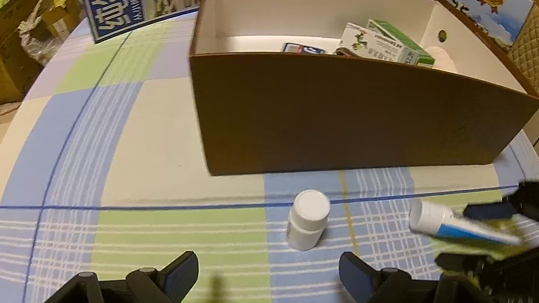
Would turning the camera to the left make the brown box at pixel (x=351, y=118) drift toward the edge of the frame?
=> yes
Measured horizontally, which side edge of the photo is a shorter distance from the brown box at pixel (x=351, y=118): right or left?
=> right
